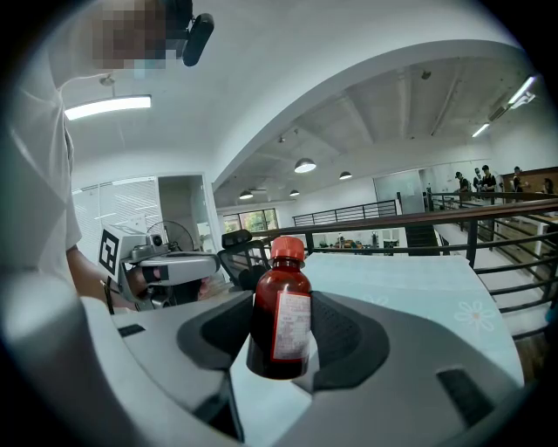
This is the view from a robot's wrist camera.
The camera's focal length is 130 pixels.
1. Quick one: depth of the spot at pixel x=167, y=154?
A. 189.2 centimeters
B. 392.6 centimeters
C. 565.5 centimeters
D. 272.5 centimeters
A. 189.2 centimeters
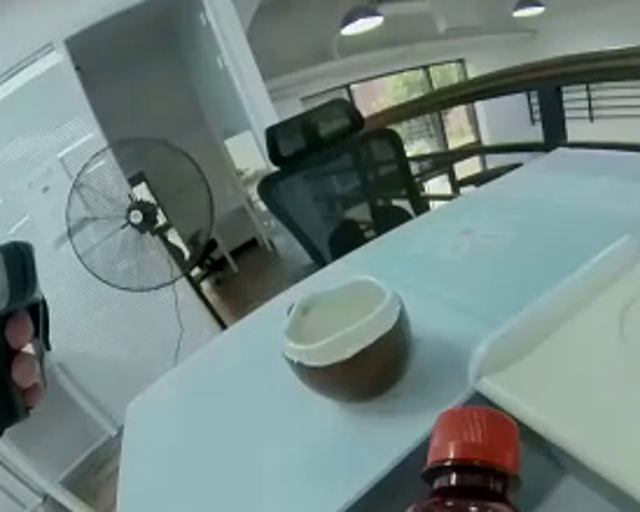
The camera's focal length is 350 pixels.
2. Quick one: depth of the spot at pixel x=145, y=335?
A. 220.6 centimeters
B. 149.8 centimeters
A. 220.6 centimeters
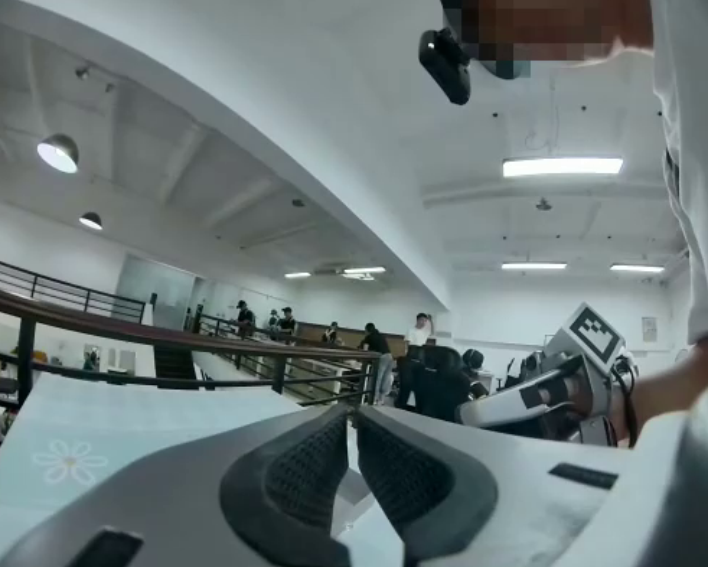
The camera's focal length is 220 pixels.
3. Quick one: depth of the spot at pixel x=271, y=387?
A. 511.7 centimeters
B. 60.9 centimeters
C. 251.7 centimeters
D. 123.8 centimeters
D. 123.8 centimeters
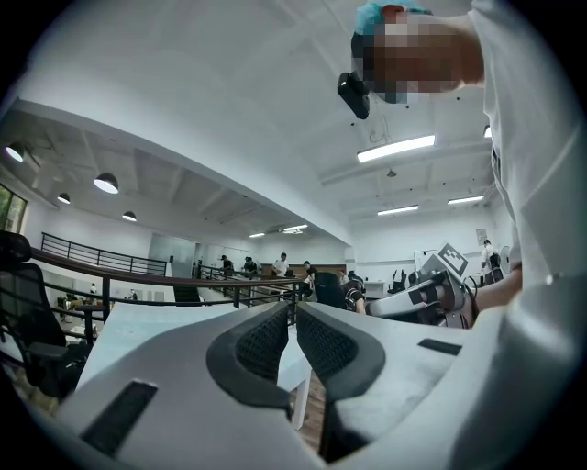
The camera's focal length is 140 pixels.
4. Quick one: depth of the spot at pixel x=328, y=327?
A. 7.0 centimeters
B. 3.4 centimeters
A. 7.0 centimeters
